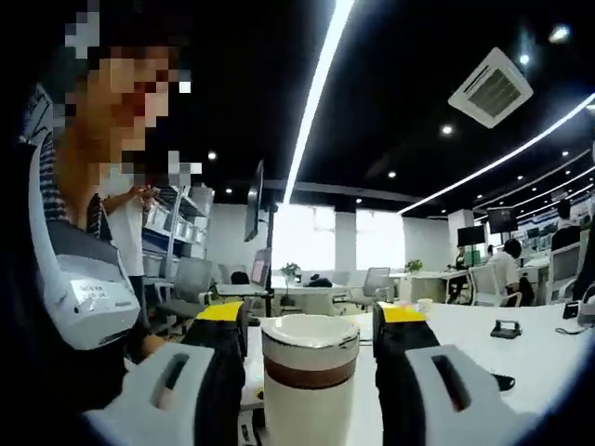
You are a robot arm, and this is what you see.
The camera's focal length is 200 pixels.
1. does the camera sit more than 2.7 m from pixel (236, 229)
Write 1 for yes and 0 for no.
1
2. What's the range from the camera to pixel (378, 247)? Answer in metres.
In this image, the depth of pixel (378, 247) is roughly 5.01 m.
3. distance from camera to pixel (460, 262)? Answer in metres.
The depth of pixel (460, 262) is 3.18 m.
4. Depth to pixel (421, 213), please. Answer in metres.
The range from the camera to pixel (421, 213) is 5.27 m.
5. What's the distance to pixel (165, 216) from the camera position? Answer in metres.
The range from the camera to pixel (165, 216) is 1.83 m.
